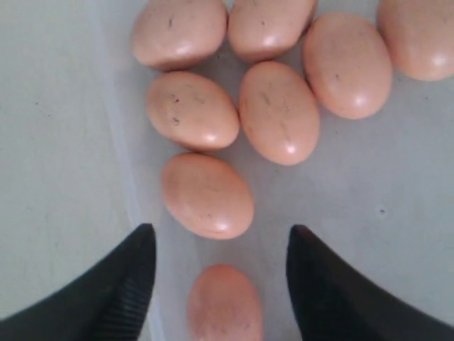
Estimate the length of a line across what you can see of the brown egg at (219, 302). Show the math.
Actual size ≈ 3.9 cm
Endpoints: (187, 302), (259, 302)
Apparent size = 259 − 187 = 72 px
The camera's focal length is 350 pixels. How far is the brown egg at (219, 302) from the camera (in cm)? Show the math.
Depth = focal length × actual size / apparent size = 350 × 3.9 / 72 = 19.0 cm
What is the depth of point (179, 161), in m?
0.190
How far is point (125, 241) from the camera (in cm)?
10.3
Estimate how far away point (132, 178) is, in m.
0.232
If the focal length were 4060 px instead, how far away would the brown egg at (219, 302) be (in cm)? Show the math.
Depth = focal length × actual size / apparent size = 4060 × 3.9 / 72 = 219.9 cm
